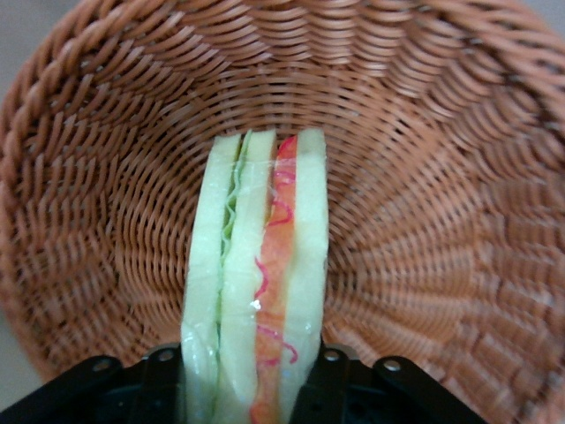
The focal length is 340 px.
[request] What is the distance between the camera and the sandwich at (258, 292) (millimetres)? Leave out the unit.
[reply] 115
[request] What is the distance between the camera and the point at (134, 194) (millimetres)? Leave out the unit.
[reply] 193
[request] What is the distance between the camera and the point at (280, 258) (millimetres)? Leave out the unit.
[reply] 120
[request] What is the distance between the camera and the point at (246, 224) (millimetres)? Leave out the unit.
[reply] 125
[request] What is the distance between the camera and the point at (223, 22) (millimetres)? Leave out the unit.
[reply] 138
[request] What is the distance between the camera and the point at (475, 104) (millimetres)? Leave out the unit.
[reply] 142
